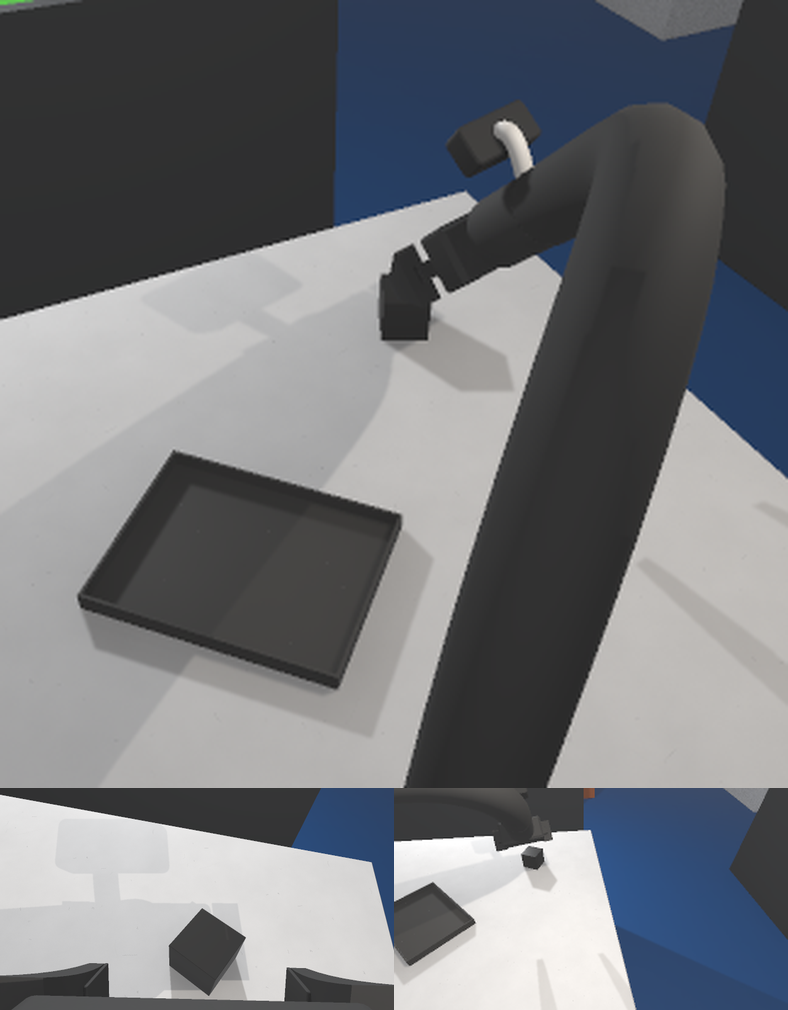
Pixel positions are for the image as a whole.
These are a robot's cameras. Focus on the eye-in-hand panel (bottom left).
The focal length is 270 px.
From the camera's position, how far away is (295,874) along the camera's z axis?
0.324 metres

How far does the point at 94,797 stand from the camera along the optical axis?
2.494 ft

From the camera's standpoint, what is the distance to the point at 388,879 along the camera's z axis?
1.428 metres

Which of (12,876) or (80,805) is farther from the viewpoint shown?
(80,805)

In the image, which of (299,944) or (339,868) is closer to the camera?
(299,944)

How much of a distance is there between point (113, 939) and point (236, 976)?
0.121 metres

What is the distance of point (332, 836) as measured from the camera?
1587 millimetres

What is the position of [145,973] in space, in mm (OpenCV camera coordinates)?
(-47, 67, 244)

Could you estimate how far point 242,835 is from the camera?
2.545ft

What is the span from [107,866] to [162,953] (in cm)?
12.5

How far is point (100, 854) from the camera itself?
1.046ft

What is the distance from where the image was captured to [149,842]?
1.100ft

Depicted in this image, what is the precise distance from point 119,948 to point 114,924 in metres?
0.027

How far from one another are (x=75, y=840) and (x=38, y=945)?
0.451ft

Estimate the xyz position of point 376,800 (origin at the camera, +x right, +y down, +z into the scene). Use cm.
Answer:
(120.0, -65.5, 182.0)

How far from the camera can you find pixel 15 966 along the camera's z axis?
0.784ft

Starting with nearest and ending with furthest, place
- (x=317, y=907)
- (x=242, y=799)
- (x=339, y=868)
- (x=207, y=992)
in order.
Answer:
(x=207, y=992) < (x=317, y=907) < (x=339, y=868) < (x=242, y=799)
